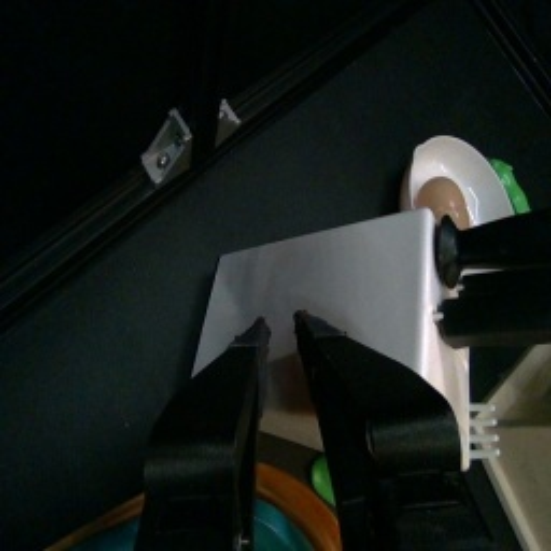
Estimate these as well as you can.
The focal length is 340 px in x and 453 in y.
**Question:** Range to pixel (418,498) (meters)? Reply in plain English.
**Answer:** Measured from the camera, pixel (418,498) is 0.068 meters away.

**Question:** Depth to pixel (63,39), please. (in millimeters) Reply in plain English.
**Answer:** The z-distance from the camera to pixel (63,39) is 128 millimeters.

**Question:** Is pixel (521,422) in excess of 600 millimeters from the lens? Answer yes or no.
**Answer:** no

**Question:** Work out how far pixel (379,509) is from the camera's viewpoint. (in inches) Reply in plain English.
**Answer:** Relative to the camera, pixel (379,509) sits at a depth of 2.7 inches.

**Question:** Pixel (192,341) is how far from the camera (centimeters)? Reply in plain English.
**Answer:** Pixel (192,341) sits 21.7 centimeters from the camera.

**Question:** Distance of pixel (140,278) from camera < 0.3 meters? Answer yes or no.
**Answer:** yes

